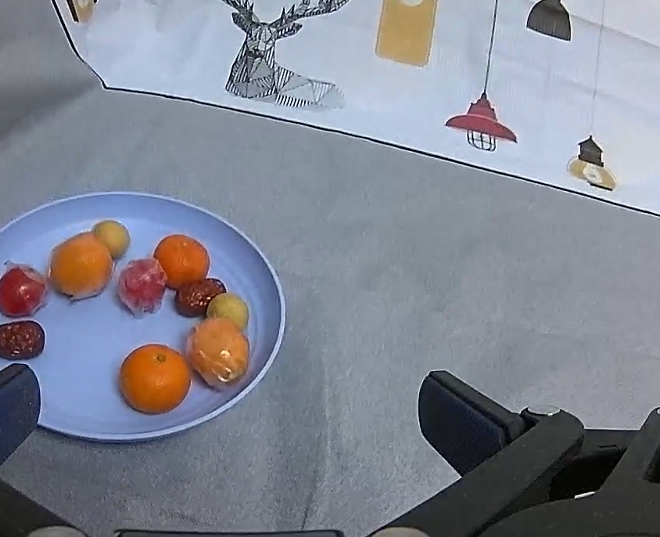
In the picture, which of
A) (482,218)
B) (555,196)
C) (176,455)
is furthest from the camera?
(555,196)

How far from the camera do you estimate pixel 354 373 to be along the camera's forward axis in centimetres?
35.0

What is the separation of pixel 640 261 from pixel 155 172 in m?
0.452

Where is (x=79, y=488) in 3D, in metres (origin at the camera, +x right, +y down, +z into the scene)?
(-0.121, 0.112, 0.257)

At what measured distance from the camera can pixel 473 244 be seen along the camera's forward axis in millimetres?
476

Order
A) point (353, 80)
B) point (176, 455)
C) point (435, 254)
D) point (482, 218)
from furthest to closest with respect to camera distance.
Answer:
point (353, 80) → point (482, 218) → point (435, 254) → point (176, 455)

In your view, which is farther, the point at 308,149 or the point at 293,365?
the point at 308,149

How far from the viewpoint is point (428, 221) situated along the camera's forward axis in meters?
0.489

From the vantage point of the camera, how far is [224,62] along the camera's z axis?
597 millimetres

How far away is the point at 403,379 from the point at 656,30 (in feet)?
1.820

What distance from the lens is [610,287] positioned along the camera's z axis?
468mm

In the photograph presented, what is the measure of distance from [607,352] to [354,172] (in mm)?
268

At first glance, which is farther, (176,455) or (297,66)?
(297,66)

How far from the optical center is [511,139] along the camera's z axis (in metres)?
0.603

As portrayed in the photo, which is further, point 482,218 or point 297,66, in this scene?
point 297,66

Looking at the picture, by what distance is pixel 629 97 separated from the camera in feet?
1.996

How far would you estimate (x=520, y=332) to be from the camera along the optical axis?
0.408 m

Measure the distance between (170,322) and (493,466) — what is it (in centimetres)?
29.6

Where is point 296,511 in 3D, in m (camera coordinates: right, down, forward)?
(-0.013, 0.122, 0.275)

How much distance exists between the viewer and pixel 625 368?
0.398 meters

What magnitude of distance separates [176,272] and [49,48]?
281mm

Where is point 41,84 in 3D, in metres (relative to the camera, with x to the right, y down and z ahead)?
(-0.250, -0.162, 0.448)

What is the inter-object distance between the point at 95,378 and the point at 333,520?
5.98 inches
